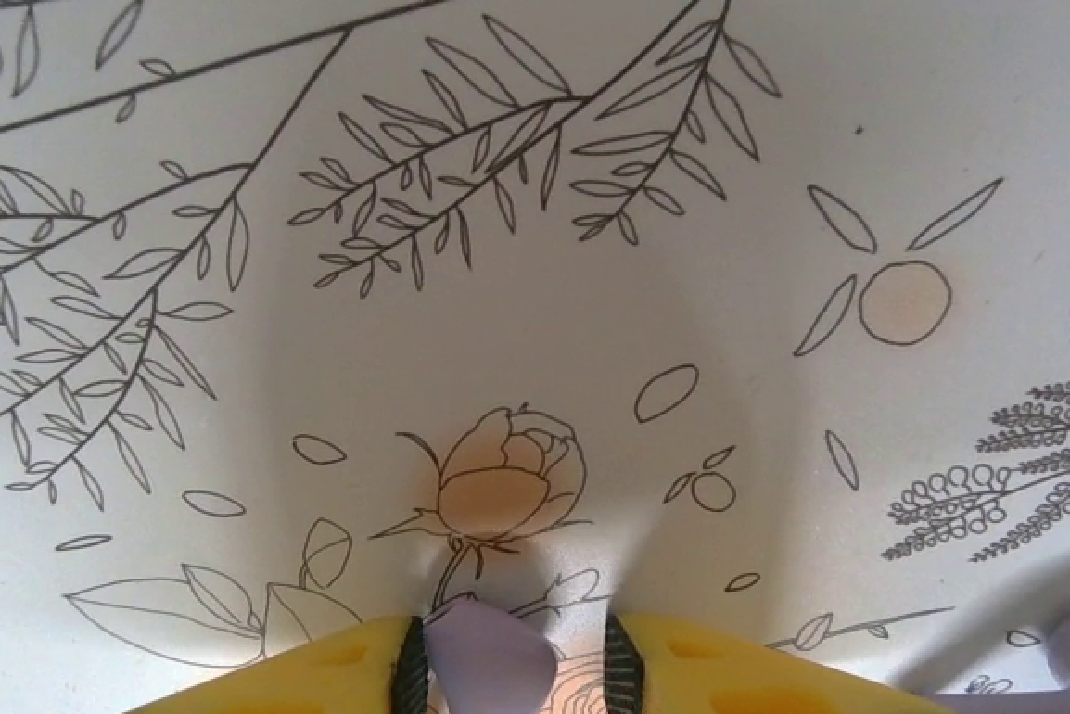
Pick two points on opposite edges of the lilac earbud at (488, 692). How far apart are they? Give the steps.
Physical size: about 1.3 cm
Edge pixels: (442, 690), (546, 695)
Apparent size = sqrt((546 - 442)^2 + (695 - 690)^2) = 104 px
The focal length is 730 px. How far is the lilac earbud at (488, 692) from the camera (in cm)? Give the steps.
Depth = focal length * physical size / apparent size = 730 * 1.3 / 104 = 9.1 cm
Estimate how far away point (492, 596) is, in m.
0.090
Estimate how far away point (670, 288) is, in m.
0.074
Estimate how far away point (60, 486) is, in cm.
8.7
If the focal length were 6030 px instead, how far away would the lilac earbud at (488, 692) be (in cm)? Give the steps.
Depth = focal length * physical size / apparent size = 6030 * 1.3 / 104 = 75.4 cm
